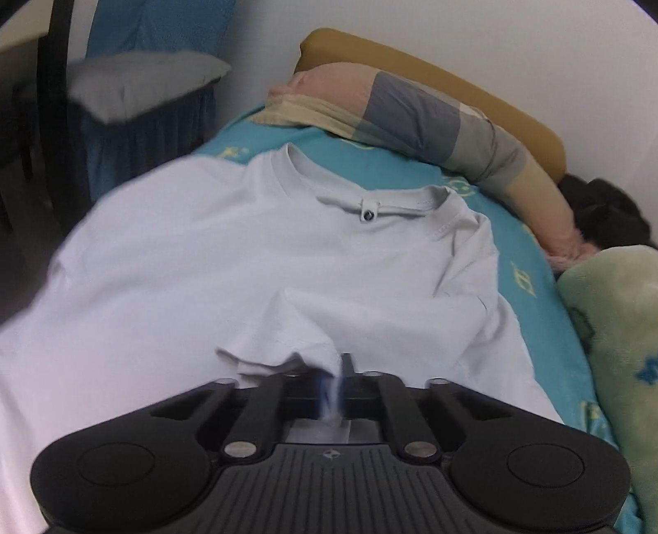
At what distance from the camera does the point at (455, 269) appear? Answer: about 23.8cm
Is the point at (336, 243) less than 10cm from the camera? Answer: no
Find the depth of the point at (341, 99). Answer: about 40.8cm
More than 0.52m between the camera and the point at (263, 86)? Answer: yes
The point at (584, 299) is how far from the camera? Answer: about 27.4cm
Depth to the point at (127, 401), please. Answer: about 11.0cm
